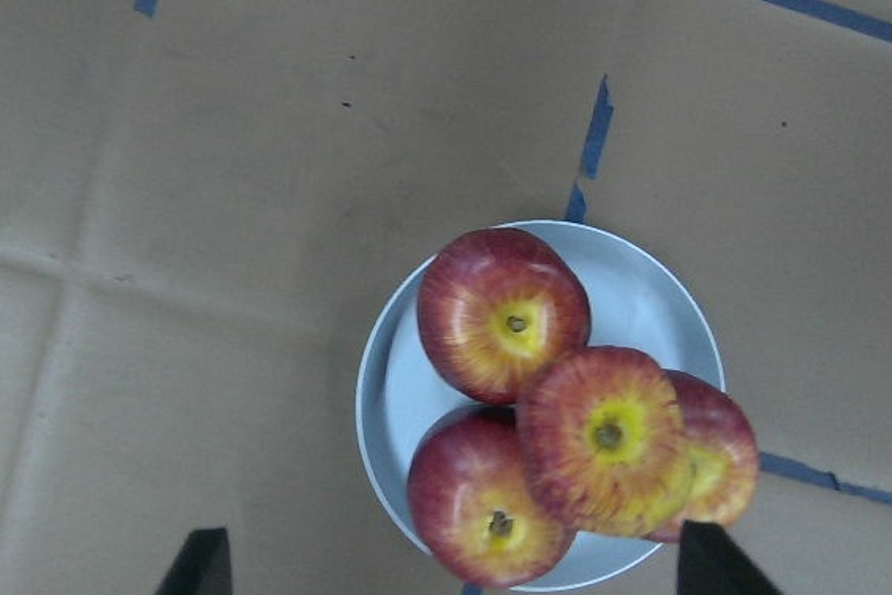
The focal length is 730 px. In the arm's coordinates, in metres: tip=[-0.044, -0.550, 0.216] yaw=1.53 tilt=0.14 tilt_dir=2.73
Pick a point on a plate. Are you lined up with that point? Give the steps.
Plate: at (642, 309)
Spot straight below the gripper: (401, 408)
Gap right in the picture ≈ 0.124 m
Gap up in the picture ≈ 0.047 m
Picture right, in the arm's axes = (cos(yaw), sin(yaw)) = (cos(1.53), sin(1.53)) = (0.041, 0.999)
Picture up, in the arm's axes = (-sin(yaw), cos(yaw)) = (-0.999, 0.041)
Move = gap right · picture right + gap up · picture up = 0.124 · (0.041, 0.999) + 0.047 · (-0.999, 0.041) = (-0.042, 0.126) m
Target = tip + move = (-0.044, -0.550) + (-0.042, 0.126) = (-0.086, -0.424) m
Length of the move = √((-0.042)² + 0.126²) = 0.133 m
Lined up (within 0.02 m)? 0.133 ≥ 0.02, so no
